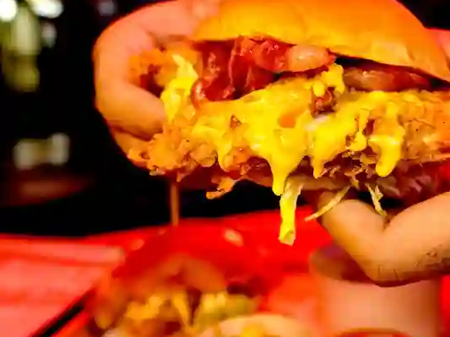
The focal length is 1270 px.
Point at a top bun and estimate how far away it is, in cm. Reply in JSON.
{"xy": [328, 20], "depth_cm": 49.5}
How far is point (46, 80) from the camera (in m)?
0.704
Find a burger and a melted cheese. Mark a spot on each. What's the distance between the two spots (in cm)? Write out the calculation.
Burger: pixel (311, 97), depth ≈ 47.7 cm
Melted cheese: pixel (290, 123), depth ≈ 46.9 cm
Offset across the image ≈ 1.3 cm
Depth offset = 47.7 - 46.9 = 0.8 cm
Straight-line distance = √(offset across the image² + depth offset²) = √(1.3² + 0.8²) = 1.5 cm
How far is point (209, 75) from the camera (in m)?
0.515
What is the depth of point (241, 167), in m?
0.474
